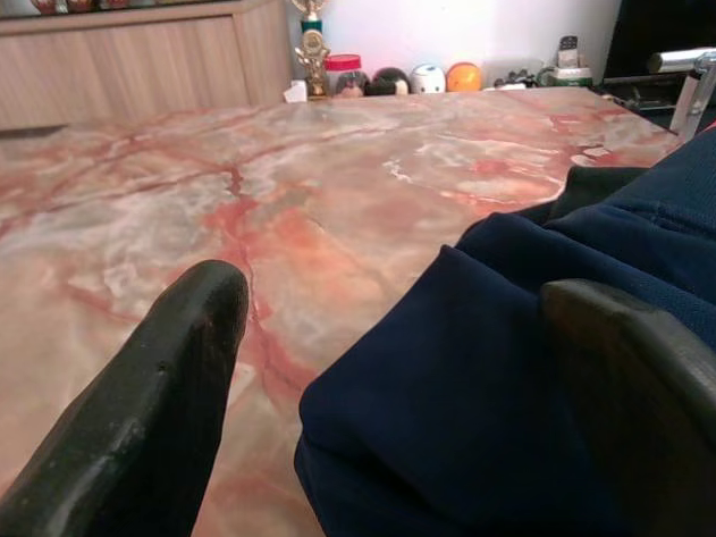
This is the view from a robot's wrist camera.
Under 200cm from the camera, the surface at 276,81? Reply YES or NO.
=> YES
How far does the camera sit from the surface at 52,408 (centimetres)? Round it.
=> That's 24cm.
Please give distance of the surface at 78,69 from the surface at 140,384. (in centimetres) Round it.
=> Looks like 95cm.
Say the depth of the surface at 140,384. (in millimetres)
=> Maybe 62mm.
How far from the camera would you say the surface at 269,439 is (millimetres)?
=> 215mm.
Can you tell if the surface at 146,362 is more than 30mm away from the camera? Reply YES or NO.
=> YES
